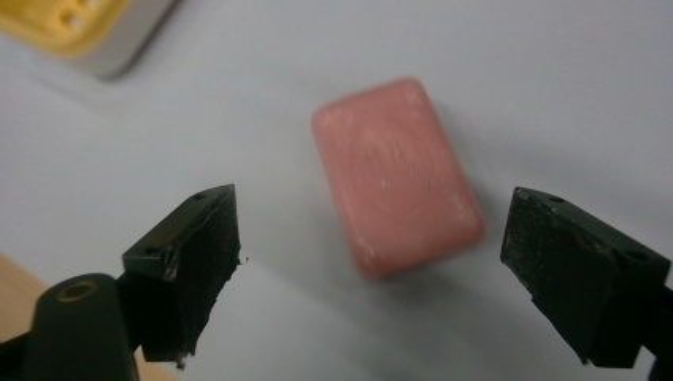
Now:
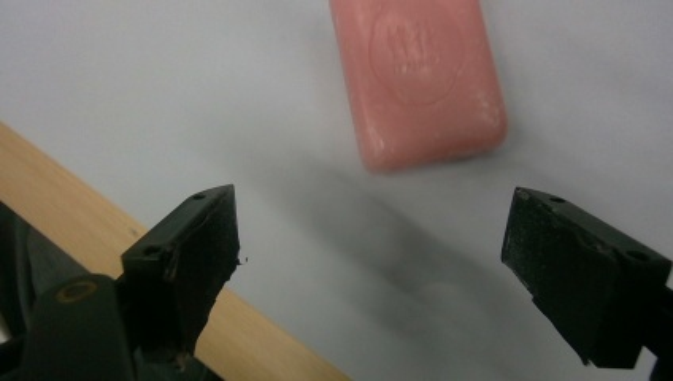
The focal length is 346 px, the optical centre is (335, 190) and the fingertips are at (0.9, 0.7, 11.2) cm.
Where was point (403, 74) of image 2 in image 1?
[383, 188]
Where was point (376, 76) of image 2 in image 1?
[360, 192]
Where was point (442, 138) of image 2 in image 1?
[426, 242]
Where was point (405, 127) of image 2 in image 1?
[391, 235]
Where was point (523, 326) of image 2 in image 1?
out of view
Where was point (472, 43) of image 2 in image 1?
[439, 156]
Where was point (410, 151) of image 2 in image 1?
[398, 257]
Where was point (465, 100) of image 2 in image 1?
[442, 205]
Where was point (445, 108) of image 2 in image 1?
[424, 214]
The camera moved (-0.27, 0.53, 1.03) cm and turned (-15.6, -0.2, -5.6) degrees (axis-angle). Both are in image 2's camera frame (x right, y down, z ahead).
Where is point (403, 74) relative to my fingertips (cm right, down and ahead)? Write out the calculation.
Match in image 1: (383, 188)
Lens distortion: small
Without the rotation = (383, 188) rotated by (15.6, 0.2, 5.6) degrees = (391, 96)
Parallax in y = 96 - 74 = 22 px
Pixels from centre = 96 - 190 = -94 px
Depth = (focal length * move down - pixels from centre * move ahead) / parallax = (346 * 0.53 - (-94) * 1.03) / 22 = (183.38 - (-96.82)) / 22 = 280.2 / 22 = 12.7 cm
Right of the camera = (x - centre x) * depth / focal length = (403 - 335) * 12.7 / 346 = 2.5 cm
Down from the camera = (y - centre y) * depth / focal length = (74 - 190) * 12.7 / 346 = -4.3 cm
Offset = (right, down, depth) - fingertips = (2.5, -4.3, 12.7) - (0.9, 0.7, 11.2) = (1.6, -5.0, 1.5) cm
Between the fingers? no
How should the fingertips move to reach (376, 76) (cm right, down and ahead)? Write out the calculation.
Match in image 1: (360, 192)
Lens distortion: small
Without the rotation = (360, 192) rotated by (15.6, 0.2, 5.6) degrees = (367, 98)
Parallax in y = 98 - 76 = 22 px
Pixels from centre = 98 - 190 = -92 px
Depth = (focal length * move down - pixels from centre * move ahead) / parallax = (346 * 0.53 - (-92) * 1.03) / 22 = (183.38 - (-94.76)) / 22 = 278.14 / 22 = 12.6 cm
Right of the camera = (x - centre x) * depth / focal length = (376 - 335) * 12.6 / 346 = 1.5 cm
Down from the camera = (y - centre y) * depth / focal length = (76 - 190) * 12.6 / 346 = -4.2 cm
Offset = (right, down, depth) - fingertips = (1.5, -4.2, 12.6) - (0.9, 0.7, 11.2) = (0.6, -4.9, 1.4) cm
Between the fingers? no
